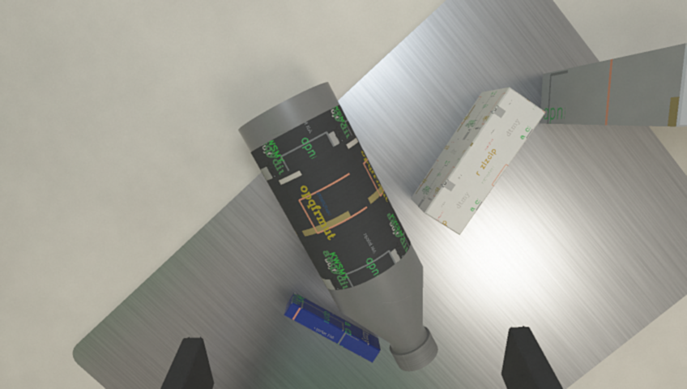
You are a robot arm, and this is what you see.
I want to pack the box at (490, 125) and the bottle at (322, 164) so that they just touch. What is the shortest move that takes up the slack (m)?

approximately 0.015 m

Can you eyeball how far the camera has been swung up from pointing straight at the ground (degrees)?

approximately 10 degrees

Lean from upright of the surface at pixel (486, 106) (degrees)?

approximately 0 degrees

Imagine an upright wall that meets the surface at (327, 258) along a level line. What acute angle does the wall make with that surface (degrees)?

approximately 55 degrees

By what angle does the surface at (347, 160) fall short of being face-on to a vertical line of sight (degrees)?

approximately 39 degrees

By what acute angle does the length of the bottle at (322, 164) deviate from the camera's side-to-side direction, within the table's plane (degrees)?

approximately 62 degrees

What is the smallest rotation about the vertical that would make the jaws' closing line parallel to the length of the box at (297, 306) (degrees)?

approximately 33 degrees

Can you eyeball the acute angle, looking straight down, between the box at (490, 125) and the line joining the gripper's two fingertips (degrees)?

approximately 55 degrees

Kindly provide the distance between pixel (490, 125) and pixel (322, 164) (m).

approximately 0.101 m

